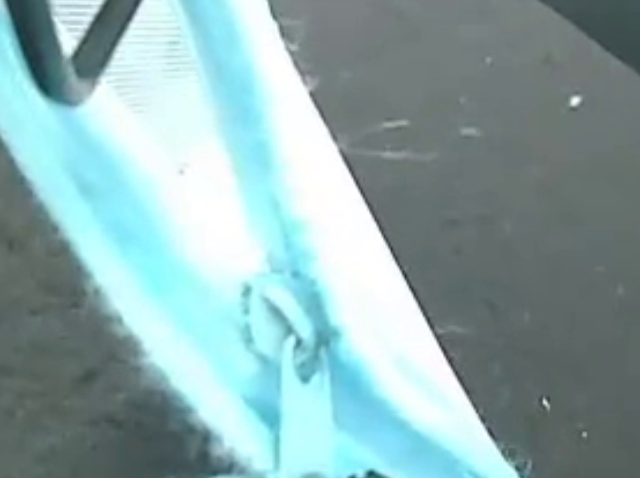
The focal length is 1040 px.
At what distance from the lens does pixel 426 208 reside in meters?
0.37

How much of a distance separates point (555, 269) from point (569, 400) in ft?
0.20

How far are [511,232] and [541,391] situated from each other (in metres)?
0.07

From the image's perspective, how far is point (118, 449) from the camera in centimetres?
26.8

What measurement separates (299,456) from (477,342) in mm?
200

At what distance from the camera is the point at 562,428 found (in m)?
0.32

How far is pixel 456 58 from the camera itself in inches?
17.76

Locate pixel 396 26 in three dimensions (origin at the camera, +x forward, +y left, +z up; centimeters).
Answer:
(45.7, -3.3, 9.0)

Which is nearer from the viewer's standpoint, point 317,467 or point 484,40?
point 317,467

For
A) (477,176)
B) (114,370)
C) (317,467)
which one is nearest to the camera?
(317,467)

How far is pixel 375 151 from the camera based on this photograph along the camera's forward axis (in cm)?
38.9

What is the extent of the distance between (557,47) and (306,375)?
36.6cm

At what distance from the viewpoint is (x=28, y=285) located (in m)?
0.30

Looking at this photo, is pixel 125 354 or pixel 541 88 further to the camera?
pixel 541 88

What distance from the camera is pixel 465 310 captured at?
0.34 m

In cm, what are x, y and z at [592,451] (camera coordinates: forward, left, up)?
(31.2, -8.3, -6.4)

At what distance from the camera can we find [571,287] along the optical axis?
36.4 cm

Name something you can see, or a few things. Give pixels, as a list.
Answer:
- pouch (220,225)
